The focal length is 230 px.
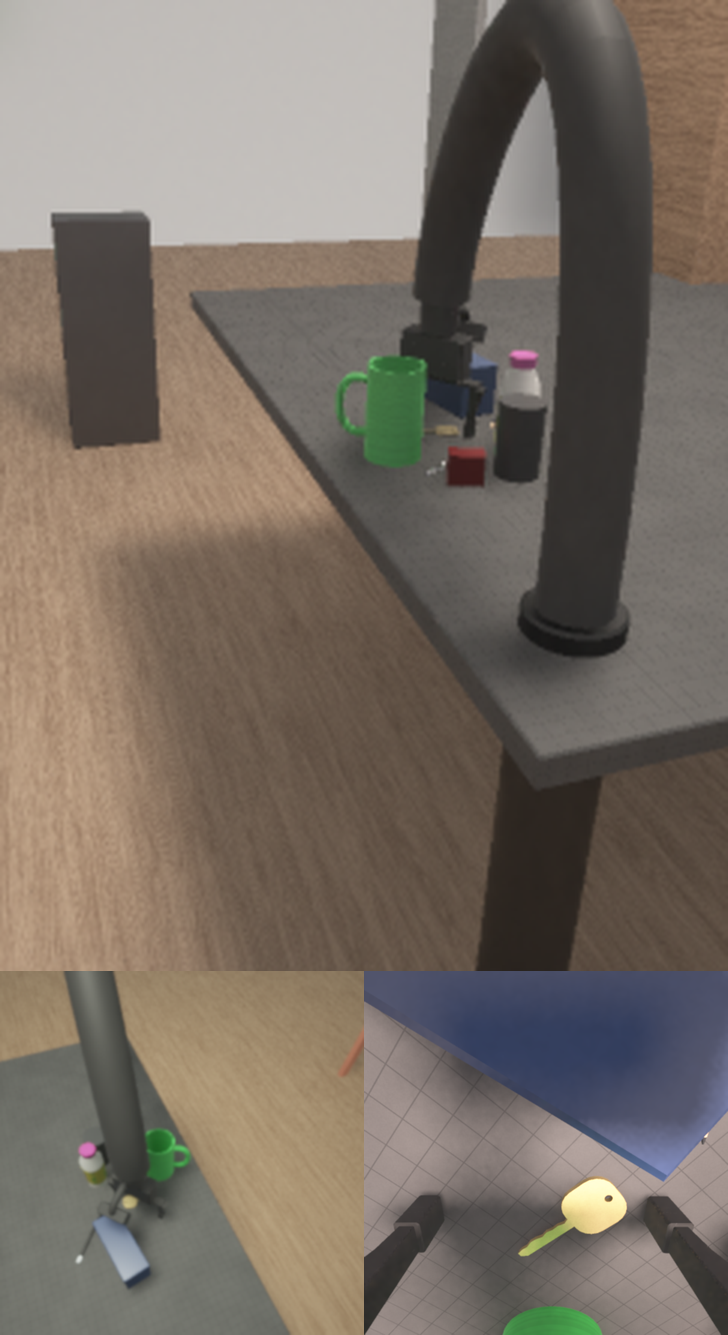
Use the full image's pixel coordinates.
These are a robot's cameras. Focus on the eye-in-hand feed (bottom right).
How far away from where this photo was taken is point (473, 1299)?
5.52 inches

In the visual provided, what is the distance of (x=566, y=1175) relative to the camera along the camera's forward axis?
0.108m

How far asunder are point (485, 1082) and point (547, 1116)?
1.12 inches

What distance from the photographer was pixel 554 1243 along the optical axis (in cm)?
12.3

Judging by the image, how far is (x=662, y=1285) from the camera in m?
0.134

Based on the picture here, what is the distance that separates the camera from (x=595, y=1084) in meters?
0.028

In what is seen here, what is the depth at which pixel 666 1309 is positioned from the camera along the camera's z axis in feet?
0.463

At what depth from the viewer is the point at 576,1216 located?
113 millimetres

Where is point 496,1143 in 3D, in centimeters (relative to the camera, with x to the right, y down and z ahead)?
(-2.2, -0.4, 10.3)

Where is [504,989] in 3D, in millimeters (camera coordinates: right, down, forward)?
(-4, -17, 24)

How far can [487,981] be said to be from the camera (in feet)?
0.079

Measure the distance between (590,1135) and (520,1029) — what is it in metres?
0.015

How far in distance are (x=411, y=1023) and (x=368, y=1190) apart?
0.117 meters

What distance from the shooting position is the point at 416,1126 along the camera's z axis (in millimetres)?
101

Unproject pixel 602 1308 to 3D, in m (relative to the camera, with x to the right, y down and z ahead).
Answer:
(0.034, 0.094, 0.142)
